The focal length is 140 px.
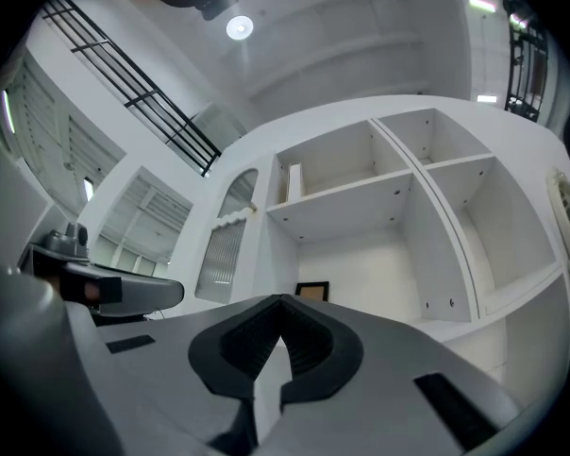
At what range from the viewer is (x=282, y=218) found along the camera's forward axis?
430 mm

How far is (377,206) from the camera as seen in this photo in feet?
1.153

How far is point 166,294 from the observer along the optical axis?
0.102 metres

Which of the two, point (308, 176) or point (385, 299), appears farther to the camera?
point (308, 176)

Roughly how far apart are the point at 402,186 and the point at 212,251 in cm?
57.5

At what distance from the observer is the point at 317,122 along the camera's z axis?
3.712 ft

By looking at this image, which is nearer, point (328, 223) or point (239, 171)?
point (328, 223)

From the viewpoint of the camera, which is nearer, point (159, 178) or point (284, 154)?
point (284, 154)

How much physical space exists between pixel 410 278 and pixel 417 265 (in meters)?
0.046

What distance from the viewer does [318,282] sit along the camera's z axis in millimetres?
455

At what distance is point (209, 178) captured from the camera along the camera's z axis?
1783mm

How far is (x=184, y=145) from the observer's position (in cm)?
181.0

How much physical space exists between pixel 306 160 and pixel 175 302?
25.08 inches

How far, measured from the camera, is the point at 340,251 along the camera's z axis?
18.89 inches

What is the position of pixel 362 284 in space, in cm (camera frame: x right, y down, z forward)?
(23.8, 17.6, 39.1)

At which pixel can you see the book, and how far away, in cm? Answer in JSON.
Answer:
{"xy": [293, 182], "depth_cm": 46.1}

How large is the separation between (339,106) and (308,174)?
1.232 m

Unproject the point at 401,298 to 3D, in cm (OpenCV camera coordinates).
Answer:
(32.8, 20.4, 31.5)
